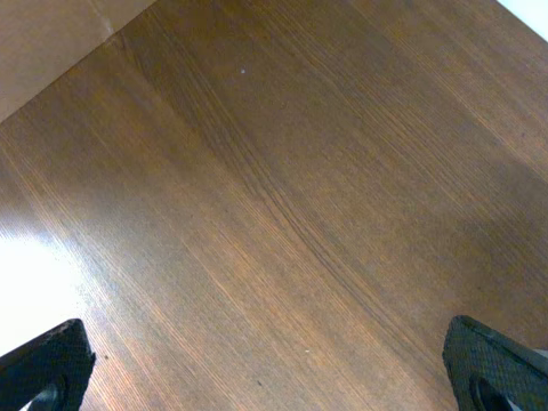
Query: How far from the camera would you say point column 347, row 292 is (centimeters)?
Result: 43.3 centimeters
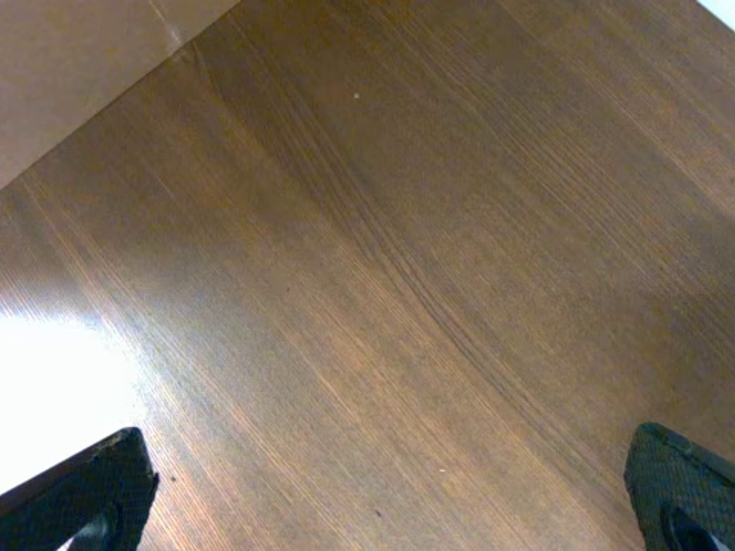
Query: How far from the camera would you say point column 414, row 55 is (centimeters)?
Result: 49.9 centimeters
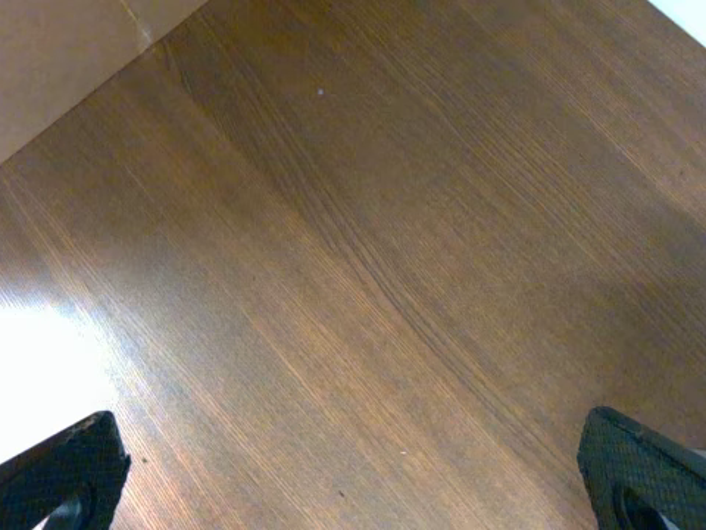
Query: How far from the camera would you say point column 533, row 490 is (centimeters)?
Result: 40.9 centimeters
